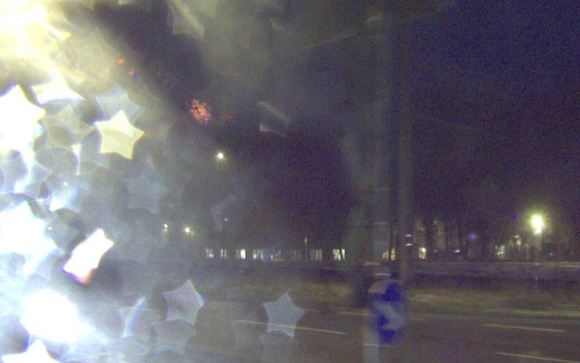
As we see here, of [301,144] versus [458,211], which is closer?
[458,211]

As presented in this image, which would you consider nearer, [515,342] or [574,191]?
[515,342]

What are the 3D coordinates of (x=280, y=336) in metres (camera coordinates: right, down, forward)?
(-0.18, 2.76, 11.16)

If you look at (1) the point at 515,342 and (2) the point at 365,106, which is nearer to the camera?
(2) the point at 365,106

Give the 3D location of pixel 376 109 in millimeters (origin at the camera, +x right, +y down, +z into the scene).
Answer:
(766, -607, 5553)

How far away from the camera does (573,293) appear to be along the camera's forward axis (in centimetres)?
1541

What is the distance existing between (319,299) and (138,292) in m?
8.04

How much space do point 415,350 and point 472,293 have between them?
770cm

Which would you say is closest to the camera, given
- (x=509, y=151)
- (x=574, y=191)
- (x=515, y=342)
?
(x=515, y=342)

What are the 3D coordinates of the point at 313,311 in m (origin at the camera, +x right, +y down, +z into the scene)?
(0.59, 3.28, 15.78)

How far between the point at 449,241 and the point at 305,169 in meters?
19.7

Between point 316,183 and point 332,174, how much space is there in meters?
3.10

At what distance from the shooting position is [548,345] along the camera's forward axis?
31.4 ft

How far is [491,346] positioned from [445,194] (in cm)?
4708

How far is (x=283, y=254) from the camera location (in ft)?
207

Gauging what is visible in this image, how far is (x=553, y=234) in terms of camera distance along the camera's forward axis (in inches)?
1913

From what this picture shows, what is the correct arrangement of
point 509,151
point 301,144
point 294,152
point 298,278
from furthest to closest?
point 294,152
point 301,144
point 509,151
point 298,278

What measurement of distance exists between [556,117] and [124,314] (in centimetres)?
4302

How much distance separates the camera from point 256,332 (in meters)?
11.4

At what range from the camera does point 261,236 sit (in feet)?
220

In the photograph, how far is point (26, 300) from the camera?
20.4ft

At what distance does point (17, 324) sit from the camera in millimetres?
6067

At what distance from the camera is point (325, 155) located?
6872cm
